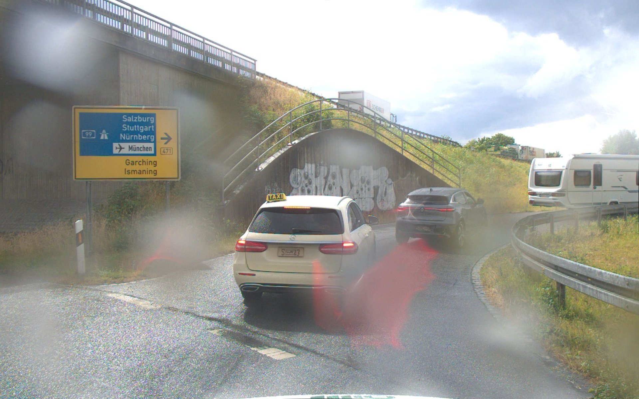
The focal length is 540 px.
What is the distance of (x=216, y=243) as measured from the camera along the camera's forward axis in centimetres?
1453

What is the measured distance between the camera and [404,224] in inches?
557

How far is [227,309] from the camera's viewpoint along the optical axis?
6823mm

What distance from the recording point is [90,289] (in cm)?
909

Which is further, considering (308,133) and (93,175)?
(308,133)

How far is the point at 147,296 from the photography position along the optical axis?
27.2ft

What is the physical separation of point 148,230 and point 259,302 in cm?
965

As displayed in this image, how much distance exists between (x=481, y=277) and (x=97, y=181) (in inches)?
438

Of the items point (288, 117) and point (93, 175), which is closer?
point (93, 175)

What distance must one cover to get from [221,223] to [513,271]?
9.96 meters

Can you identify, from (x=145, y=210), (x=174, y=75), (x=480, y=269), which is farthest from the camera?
(x=174, y=75)

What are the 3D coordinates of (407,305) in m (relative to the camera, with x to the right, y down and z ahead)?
(1.15, 1.45, 7.50)

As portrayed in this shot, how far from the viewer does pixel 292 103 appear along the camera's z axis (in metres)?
24.8

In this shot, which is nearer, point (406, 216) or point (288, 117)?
point (406, 216)

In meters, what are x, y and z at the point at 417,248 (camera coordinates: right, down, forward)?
(2.42, 1.30, 13.95)

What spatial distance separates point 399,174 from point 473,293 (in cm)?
1682

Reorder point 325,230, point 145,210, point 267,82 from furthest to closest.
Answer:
point 267,82
point 145,210
point 325,230

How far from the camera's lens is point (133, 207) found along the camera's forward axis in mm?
16690

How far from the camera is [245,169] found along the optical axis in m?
19.0

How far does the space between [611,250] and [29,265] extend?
1374 centimetres

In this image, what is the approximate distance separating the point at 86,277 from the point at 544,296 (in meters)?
7.91

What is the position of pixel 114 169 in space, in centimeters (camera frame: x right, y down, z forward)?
(-529, -64, 1351)

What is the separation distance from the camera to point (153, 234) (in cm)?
1562
